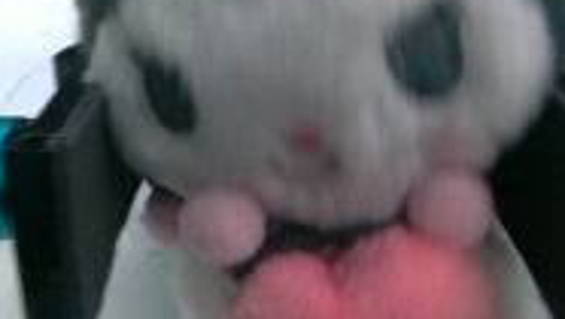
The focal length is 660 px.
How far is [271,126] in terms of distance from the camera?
0.275 feet

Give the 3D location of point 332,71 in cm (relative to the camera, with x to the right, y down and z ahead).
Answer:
(0.6, -1.1, 8.0)

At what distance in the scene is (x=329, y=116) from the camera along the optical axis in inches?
3.26

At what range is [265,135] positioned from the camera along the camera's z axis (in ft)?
0.277

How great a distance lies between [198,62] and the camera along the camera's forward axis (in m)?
0.081

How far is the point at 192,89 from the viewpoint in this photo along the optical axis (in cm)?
8.3

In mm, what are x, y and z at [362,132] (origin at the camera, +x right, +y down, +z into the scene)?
(10, -4, 84)

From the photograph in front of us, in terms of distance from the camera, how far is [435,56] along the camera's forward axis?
0.082m

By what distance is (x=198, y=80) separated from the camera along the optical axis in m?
0.082

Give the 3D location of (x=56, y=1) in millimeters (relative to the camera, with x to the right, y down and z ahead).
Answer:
(-84, -58, 235)

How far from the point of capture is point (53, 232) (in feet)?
0.261

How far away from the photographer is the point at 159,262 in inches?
7.66
